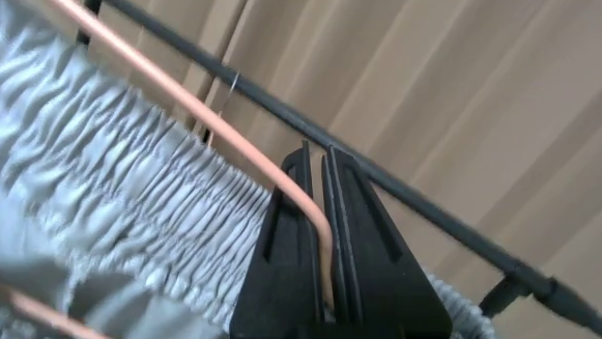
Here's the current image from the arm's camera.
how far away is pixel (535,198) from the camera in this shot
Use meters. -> Approximately 0.536 m
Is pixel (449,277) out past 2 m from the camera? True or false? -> False
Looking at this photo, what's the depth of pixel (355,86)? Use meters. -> Approximately 0.560 m
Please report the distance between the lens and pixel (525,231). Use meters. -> Approximately 0.561 m
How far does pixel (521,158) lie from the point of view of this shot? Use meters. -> Approximately 0.522 m
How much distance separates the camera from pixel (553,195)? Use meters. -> Approximately 0.527 m
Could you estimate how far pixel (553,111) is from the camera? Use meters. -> Approximately 0.490 m
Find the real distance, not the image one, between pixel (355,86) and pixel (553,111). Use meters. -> Approximately 0.286 m
